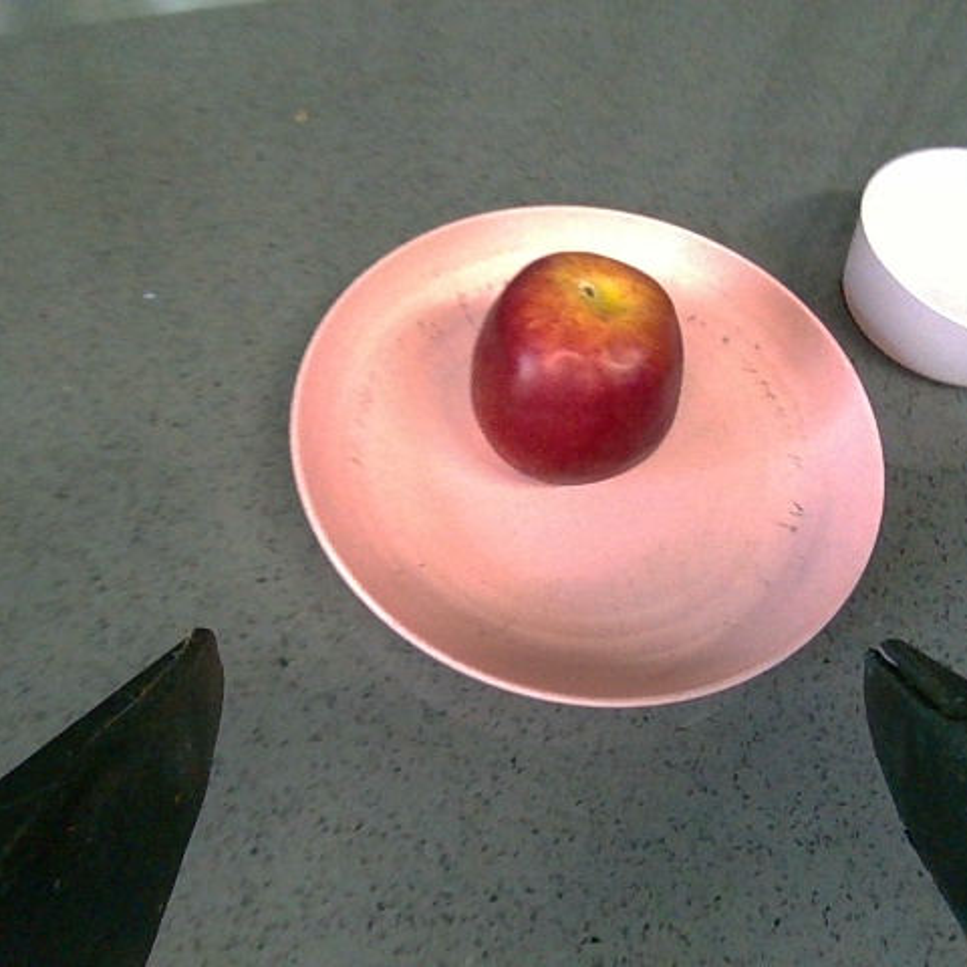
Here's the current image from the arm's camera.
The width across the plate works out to 8.7 inches.
